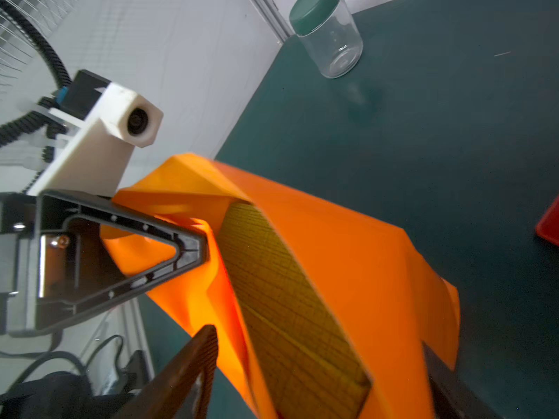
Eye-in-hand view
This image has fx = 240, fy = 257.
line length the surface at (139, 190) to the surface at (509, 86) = 33.1 centimetres
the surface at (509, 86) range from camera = 20.9 centimetres
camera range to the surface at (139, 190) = 13.4 centimetres
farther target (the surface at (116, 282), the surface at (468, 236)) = The surface at (468, 236)
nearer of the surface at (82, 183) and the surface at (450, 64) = The surface at (82, 183)
